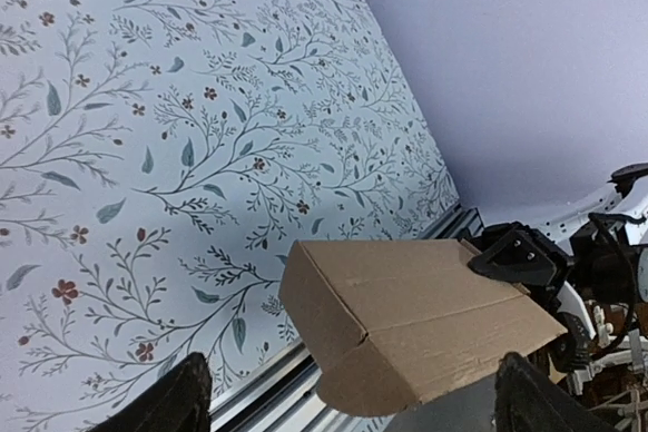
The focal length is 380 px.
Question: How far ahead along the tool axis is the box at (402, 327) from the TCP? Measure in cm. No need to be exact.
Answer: 8 cm

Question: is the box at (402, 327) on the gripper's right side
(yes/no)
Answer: Yes

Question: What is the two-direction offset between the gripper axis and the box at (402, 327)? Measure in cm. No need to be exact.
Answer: Right: 3 cm, then down: 7 cm

